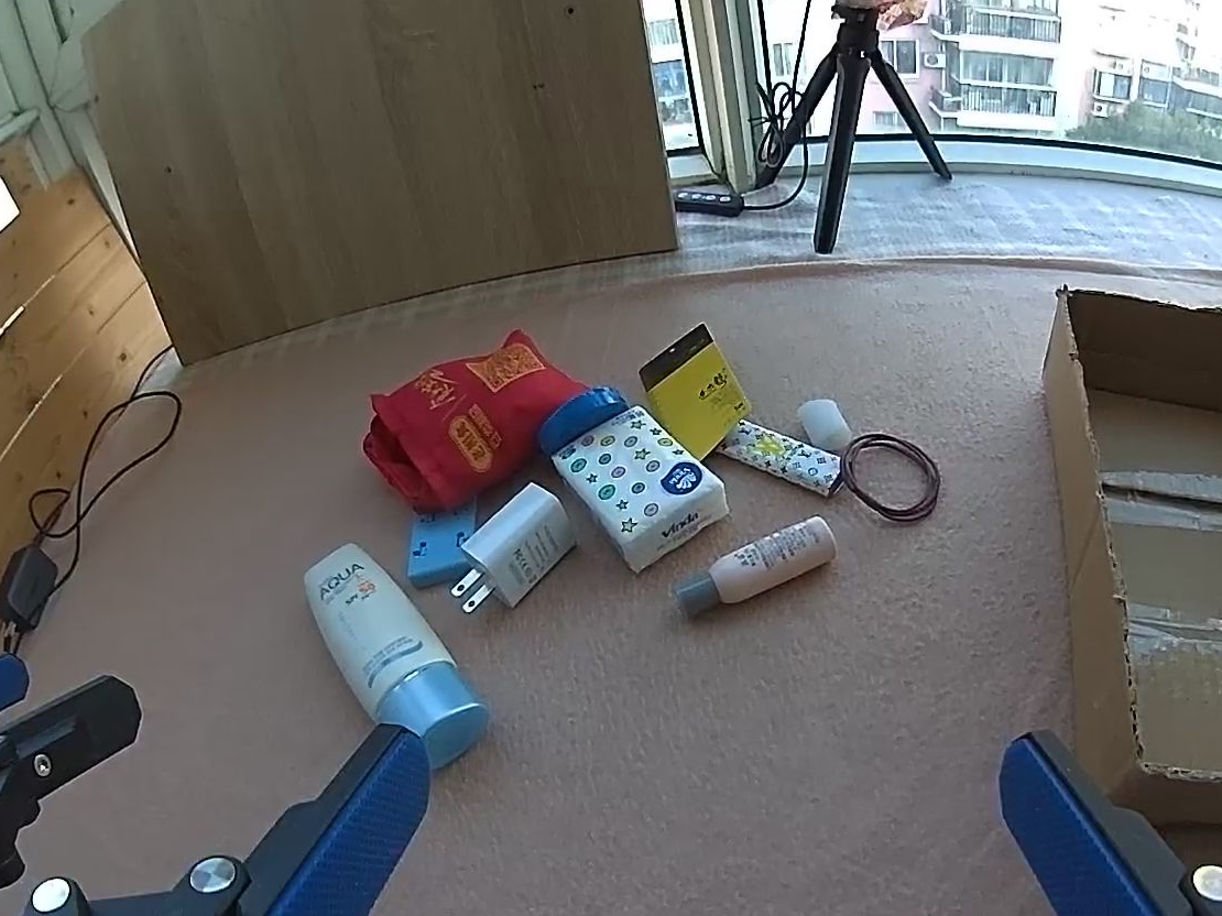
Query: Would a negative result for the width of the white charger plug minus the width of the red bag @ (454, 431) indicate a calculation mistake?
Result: No.
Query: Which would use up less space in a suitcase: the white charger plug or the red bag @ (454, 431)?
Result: The white charger plug.
